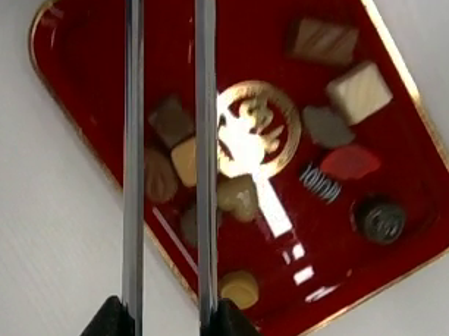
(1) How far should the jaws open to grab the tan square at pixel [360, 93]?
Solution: approximately 1.1 inches
